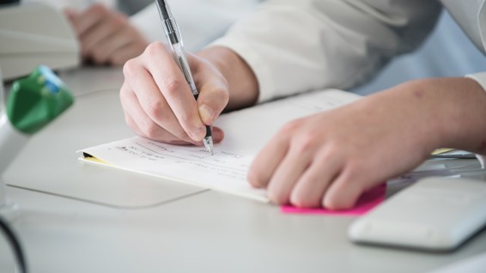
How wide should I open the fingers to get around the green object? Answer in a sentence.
The width across the green object works out to 47 mm.
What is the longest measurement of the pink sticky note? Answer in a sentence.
Based on the photo, the length of the pink sticky note is estimated at 81 mm.
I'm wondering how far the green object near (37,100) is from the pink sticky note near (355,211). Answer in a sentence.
A string stretched from the pink sticky note near (355,211) to the green object near (37,100) would measure 256 mm.
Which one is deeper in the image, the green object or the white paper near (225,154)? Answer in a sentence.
Between the white paper near (225,154) and the green object, the greater distance from the camera belongs to the white paper.
